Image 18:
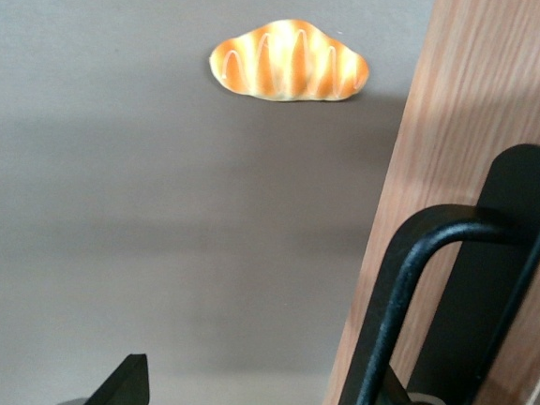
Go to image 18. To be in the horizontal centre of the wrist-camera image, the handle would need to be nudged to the left.
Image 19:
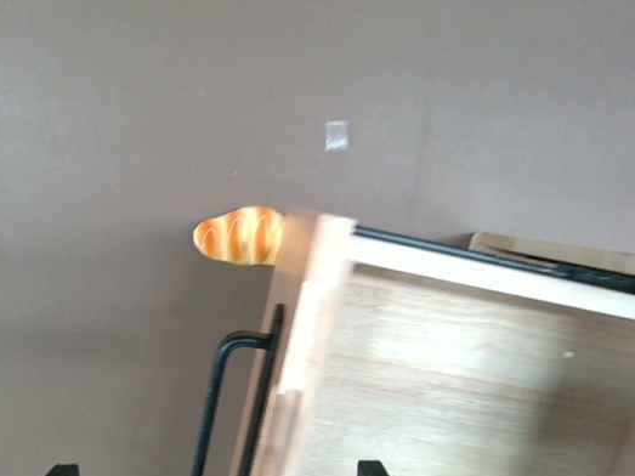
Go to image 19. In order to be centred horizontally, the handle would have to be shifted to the right.
